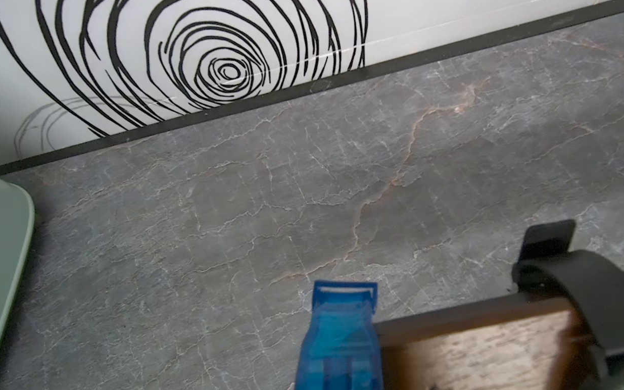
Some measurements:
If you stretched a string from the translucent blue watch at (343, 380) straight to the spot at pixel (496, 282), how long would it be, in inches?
Approximately 8.6 inches.
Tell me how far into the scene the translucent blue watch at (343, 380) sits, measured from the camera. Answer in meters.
Depth: 0.082 meters.
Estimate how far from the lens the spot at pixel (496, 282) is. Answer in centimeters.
About 24.9 centimeters from the camera.
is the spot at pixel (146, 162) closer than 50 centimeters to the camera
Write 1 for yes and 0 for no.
1
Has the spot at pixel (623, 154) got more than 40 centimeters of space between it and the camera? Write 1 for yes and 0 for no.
0
